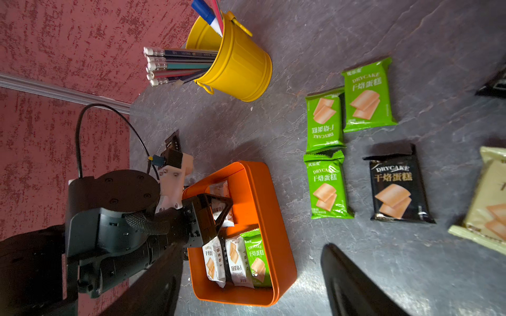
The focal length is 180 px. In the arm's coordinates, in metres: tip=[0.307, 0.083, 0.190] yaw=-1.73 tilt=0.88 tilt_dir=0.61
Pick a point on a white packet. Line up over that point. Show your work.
White packet: at (236, 248)
Going straight down, the gripper lands at: (337, 212)
Offset right in the image ≈ -0.163 m
Offset up in the image ≈ -0.074 m
Image right, in the arm's axes = (cos(yaw), sin(yaw)) = (cos(-1.73), sin(-1.73)) = (-0.159, -0.987)
Image up, in the arm's axes = (-sin(yaw), cos(yaw)) = (0.987, -0.159)
Move = offset right × image right + offset up × image up = -0.163 × (-0.159, -0.987) + (-0.074) × (0.987, -0.159) = (-0.047, 0.173) m
New position = tip + move = (0.307, 0.083) + (-0.047, 0.173) = (0.260, 0.256) m
Distance to move = √((-0.047)² + 0.173²) = 0.179 m
Lined up before the move (within 0.02 m)? 0.179 ≥ 0.02, so no
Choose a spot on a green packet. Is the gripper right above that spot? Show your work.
Green packet: at (366, 82)
Going straight down, the gripper lands at: (337, 212)
Offset right in the image ≈ 0.042 m
Offset up in the image ≈ 0.144 m
Image right, in the arm's axes = (cos(yaw), sin(yaw)) = (cos(-1.73), sin(-1.73)) = (-0.159, -0.987)
Image up, in the arm's axes = (-sin(yaw), cos(yaw)) = (0.987, -0.159)
Move = offset right × image right + offset up × image up = 0.042 × (-0.159, -0.987) + 0.144 × (0.987, -0.159) = (0.135, -0.064) m
New position = tip + move = (0.307, 0.083) + (0.135, -0.064) = (0.442, 0.019) m
Distance to move = √(0.135² + (-0.064)²) = 0.149 m
Lined up (within 0.02 m)? 0.149 ≥ 0.02, so no
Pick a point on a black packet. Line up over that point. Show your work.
Black packet: at (394, 168)
Going straight down, the gripper lands at: (337, 212)
Offset right in the image ≈ 0.060 m
Offset up in the image ≈ 0.049 m
Image right, in the arm's axes = (cos(yaw), sin(yaw)) = (cos(-1.73), sin(-1.73)) = (-0.159, -0.987)
Image up, in the arm's axes = (-sin(yaw), cos(yaw)) = (0.987, -0.159)
Move = offset right × image right + offset up × image up = 0.060 × (-0.159, -0.987) + 0.049 × (0.987, -0.159) = (0.039, -0.067) m
New position = tip + move = (0.307, 0.083) + (0.039, -0.067) = (0.346, 0.016) m
Distance to move = √(0.039² + (-0.067)²) = 0.078 m
Lined up before the move (within 0.02 m)? 0.078 ≥ 0.02, so no
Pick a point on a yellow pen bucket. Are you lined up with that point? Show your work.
Yellow pen bucket: at (239, 73)
Going straight down, the gripper lands at: (337, 212)
Offset right in the image ≈ -0.110 m
Offset up in the image ≈ 0.186 m
Image right, in the arm's axes = (cos(yaw), sin(yaw)) = (cos(-1.73), sin(-1.73)) = (-0.159, -0.987)
Image up, in the arm's axes = (-sin(yaw), cos(yaw)) = (0.987, -0.159)
Move = offset right × image right + offset up × image up = -0.110 × (-0.159, -0.987) + 0.186 × (0.987, -0.159) = (0.201, 0.079) m
New position = tip + move = (0.307, 0.083) + (0.201, 0.079) = (0.508, 0.162) m
Distance to move = √(0.201² + 0.079²) = 0.216 m
Lined up (within 0.02 m)? 0.216 ≥ 0.02, so no
